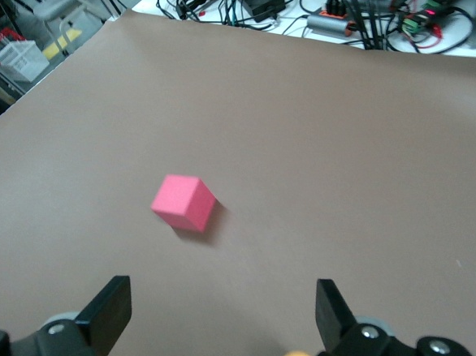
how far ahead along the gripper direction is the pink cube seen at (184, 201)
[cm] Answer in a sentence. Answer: The approach-axis offset between the TCP and the pink cube seen at (184, 201) is 26.9 cm.
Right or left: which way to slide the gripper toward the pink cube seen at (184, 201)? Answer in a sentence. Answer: With respect to the fingers, the pink cube seen at (184, 201) is located on the left.
